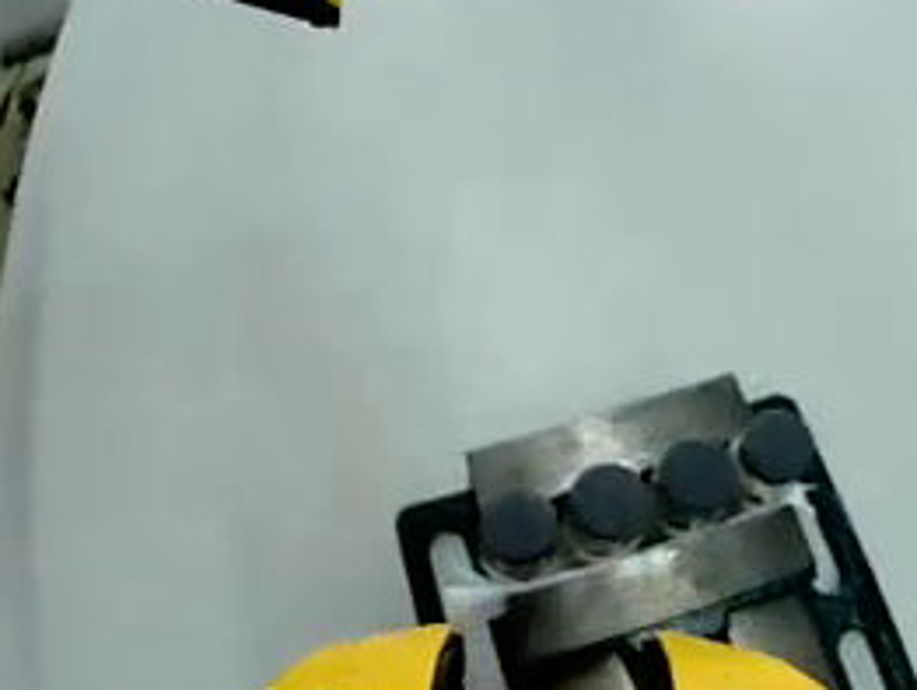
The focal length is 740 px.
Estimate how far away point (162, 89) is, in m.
0.360
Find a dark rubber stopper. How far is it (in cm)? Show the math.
Position in the image: (614, 502)
Opposite edges: (581, 475), (641, 534)
Size in the image = sqrt((641 - 581)^2 + (534 - 475)^2) = 84 px
Actual size: about 2.0 cm
Depth = focal length * actual size / size in the image = 740 * 2.0 / 84 = 17.6 cm
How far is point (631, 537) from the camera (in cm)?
16.3
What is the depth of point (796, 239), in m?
0.281
